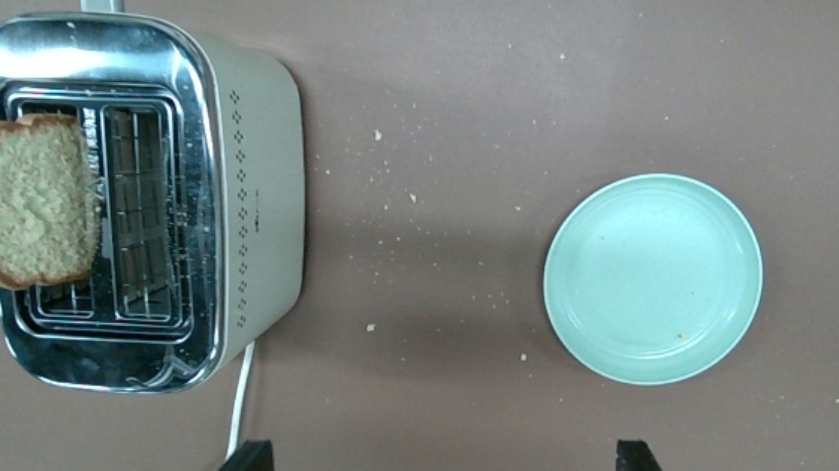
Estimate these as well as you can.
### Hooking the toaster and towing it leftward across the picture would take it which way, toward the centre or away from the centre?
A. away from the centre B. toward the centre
A

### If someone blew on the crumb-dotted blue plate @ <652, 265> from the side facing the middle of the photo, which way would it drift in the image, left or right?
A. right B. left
A

